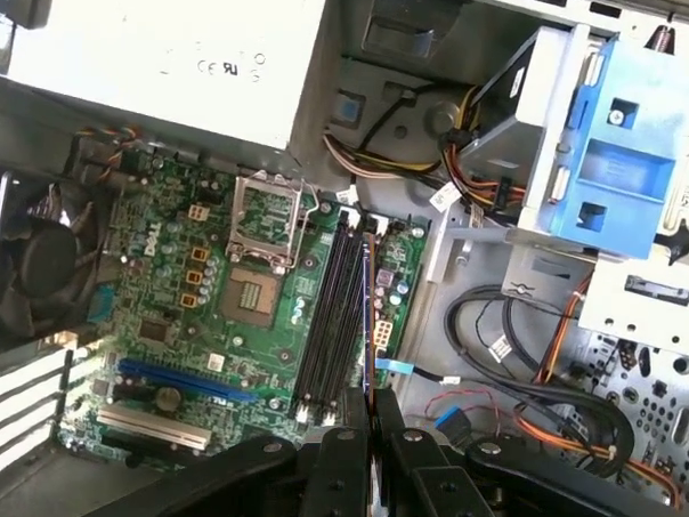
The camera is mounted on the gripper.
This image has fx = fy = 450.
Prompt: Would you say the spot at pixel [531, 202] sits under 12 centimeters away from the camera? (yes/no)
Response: No.

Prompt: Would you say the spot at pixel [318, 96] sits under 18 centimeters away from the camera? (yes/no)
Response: No.

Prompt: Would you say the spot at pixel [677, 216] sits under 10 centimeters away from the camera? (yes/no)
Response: No.

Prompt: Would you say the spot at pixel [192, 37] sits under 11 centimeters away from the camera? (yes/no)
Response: No.

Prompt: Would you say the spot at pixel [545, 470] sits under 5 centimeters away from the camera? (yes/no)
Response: No.

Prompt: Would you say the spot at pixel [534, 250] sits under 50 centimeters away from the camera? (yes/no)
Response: Yes.

